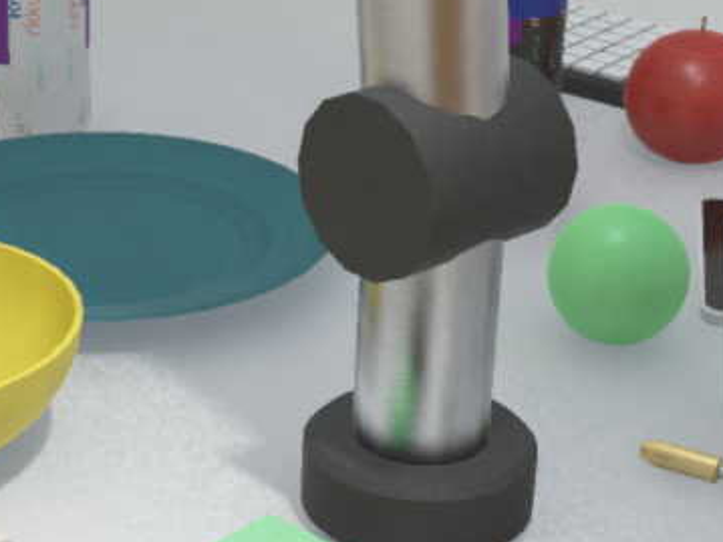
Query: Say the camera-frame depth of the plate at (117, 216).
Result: ~1088 mm
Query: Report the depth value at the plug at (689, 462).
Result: ~867 mm
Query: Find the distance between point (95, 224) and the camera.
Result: ~1077 mm
